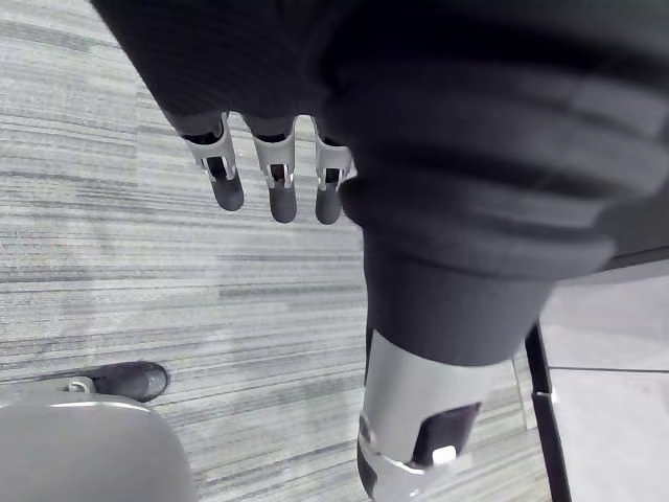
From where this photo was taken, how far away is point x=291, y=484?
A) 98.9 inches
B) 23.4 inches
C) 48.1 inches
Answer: B
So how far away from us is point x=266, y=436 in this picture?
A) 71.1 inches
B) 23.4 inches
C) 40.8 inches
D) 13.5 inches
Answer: B
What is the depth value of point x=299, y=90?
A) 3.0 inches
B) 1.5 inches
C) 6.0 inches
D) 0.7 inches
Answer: A
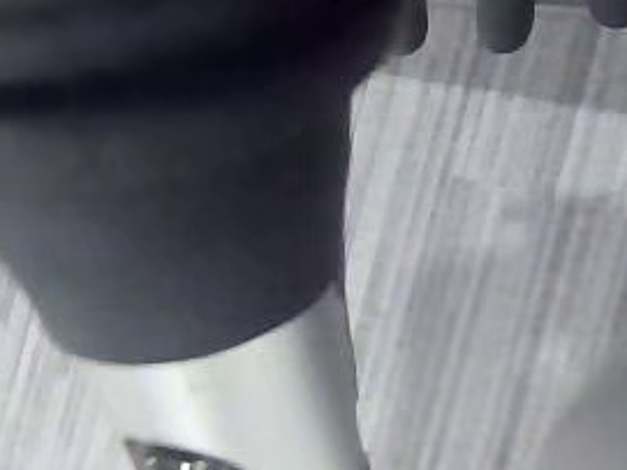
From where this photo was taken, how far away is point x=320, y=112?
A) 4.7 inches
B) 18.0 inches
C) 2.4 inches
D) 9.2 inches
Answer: C
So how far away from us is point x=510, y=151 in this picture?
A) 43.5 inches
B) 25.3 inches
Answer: B
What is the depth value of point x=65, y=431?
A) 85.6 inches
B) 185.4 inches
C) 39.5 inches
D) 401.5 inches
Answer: C
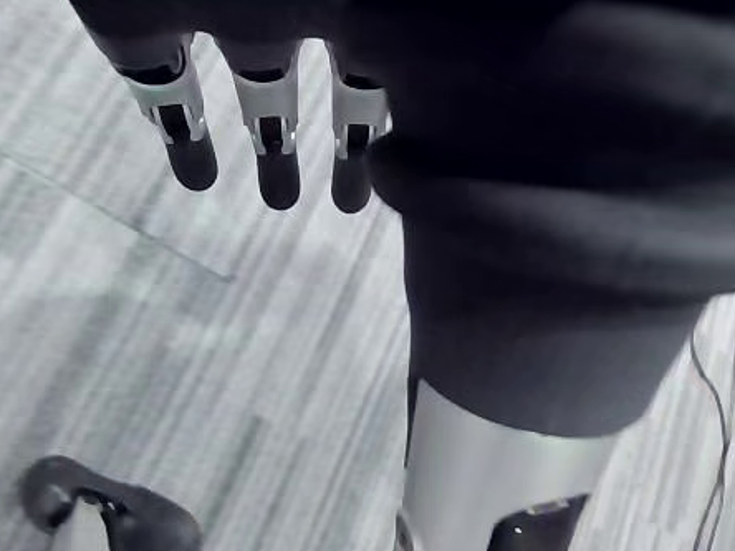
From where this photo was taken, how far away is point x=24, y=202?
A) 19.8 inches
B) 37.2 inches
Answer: A
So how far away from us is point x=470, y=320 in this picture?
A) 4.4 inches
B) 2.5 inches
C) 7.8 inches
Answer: B
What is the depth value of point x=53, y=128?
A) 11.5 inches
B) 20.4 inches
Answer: B
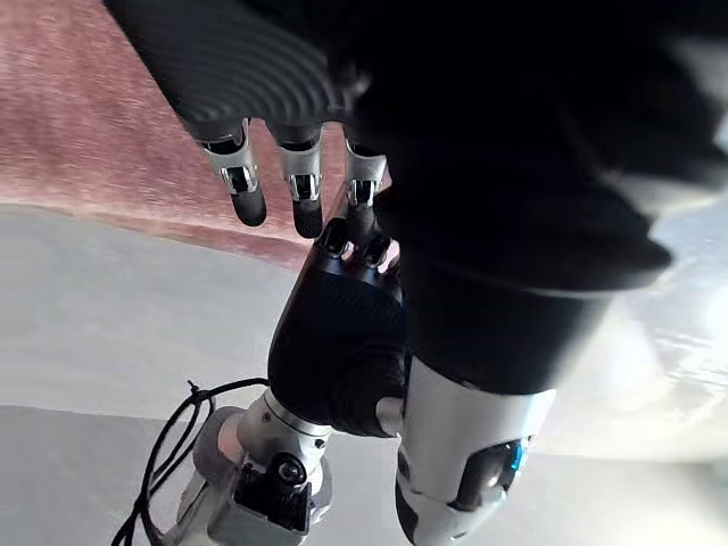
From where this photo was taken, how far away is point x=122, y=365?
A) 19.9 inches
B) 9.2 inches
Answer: A
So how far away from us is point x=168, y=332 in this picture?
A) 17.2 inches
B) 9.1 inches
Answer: A
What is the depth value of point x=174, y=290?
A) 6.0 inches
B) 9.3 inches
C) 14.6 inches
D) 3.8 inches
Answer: C
